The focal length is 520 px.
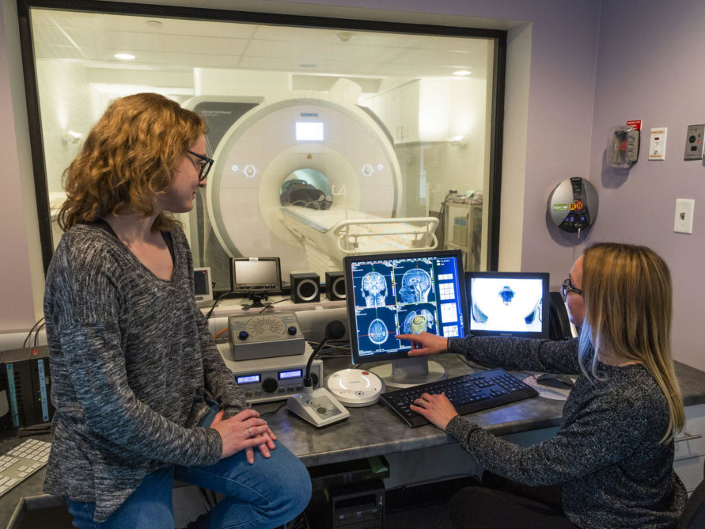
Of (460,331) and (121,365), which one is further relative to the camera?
(460,331)

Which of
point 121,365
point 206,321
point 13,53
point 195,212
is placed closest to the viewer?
point 121,365

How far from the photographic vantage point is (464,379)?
1653 millimetres

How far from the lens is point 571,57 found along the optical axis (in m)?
2.13

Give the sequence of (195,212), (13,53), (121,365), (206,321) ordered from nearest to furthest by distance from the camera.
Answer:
1. (121,365)
2. (206,321)
3. (13,53)
4. (195,212)

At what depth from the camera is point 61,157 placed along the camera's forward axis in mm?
1886

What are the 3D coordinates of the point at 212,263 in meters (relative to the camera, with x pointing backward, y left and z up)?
(-2.14, 0.58, 0.00)

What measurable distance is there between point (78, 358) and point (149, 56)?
140 centimetres

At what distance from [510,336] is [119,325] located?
119 cm

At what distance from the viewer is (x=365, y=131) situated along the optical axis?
223 cm

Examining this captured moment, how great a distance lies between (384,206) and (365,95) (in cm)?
48

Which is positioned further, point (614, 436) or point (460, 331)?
point (460, 331)

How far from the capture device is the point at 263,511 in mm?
1169

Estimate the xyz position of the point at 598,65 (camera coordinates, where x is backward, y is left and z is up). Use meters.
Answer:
(-2.15, -1.02, 0.82)

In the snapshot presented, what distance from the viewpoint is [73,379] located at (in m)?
0.98

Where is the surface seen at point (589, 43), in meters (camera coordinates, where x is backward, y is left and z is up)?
(-2.13, -0.97, 0.91)

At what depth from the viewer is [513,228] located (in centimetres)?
225

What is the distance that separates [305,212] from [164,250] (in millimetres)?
1109

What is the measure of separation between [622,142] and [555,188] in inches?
11.4

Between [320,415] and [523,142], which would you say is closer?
[320,415]

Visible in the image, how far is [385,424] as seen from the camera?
4.67ft

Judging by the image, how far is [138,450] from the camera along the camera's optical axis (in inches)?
40.4

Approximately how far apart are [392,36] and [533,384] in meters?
1.48
